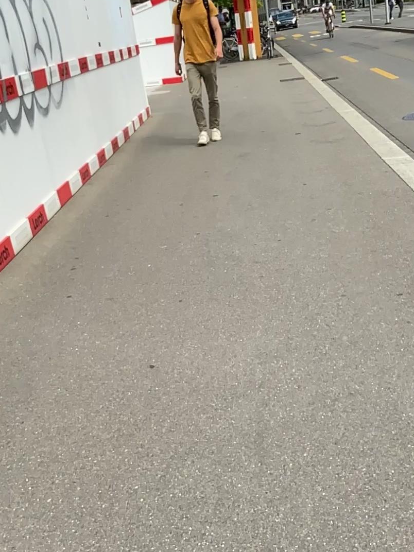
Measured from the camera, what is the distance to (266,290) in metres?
4.30

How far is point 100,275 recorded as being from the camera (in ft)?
16.1

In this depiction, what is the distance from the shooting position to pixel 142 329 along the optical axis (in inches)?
156

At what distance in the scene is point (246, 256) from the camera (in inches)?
194

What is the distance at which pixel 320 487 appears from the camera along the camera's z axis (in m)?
2.48

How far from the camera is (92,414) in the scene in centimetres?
315

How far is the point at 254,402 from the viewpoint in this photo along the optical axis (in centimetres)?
309

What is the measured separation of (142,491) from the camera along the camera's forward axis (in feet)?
8.47

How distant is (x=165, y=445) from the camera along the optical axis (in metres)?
2.85

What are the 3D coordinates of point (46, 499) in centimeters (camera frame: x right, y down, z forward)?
(-51, 71, 261)
